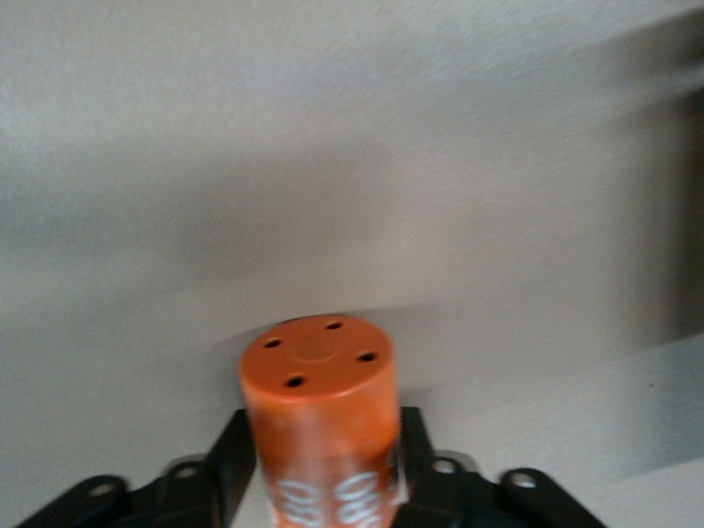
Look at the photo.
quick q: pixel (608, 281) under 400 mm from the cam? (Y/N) Y
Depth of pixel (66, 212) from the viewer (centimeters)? 12.2 cm
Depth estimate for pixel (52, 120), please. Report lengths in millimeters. 113 mm
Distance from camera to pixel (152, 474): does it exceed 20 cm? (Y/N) N
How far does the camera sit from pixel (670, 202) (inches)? 5.8 in
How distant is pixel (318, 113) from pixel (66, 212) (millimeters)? 78 mm
